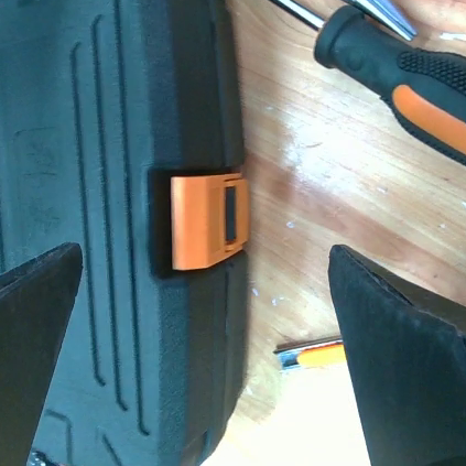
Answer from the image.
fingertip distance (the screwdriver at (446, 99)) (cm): 10
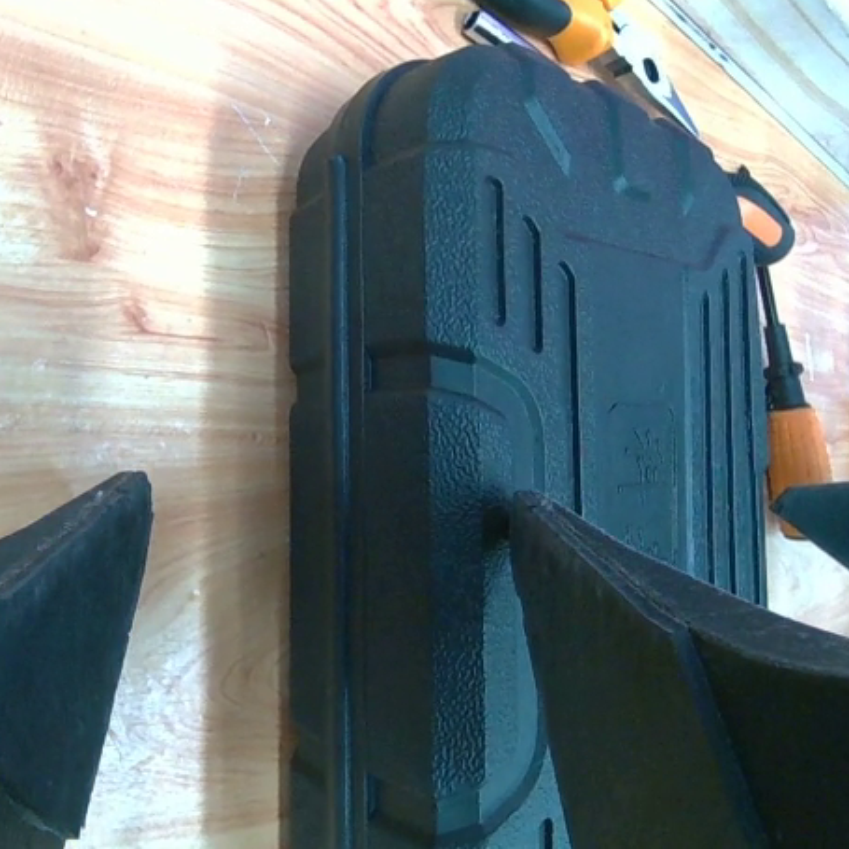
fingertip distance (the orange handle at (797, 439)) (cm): 30
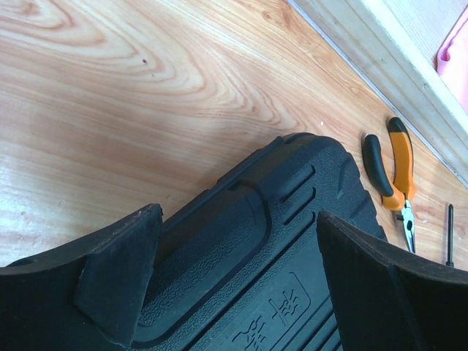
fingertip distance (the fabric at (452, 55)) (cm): 36
